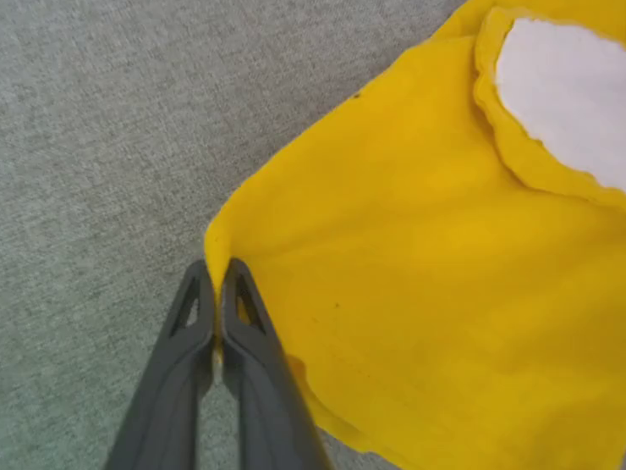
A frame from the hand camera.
Depth-wise, of point (599, 420) and point (55, 345), the nearer is point (55, 345).
The range from the camera to point (97, 16) is 4.7in.
Relative to the camera, point (413, 70) sits at a depth of 5.9in.
The camera depth at point (165, 408) is 2.4in.
From the look of it, point (243, 308) is 3.5in from the camera.
The image puts point (455, 251) at a depth of 5.6in.
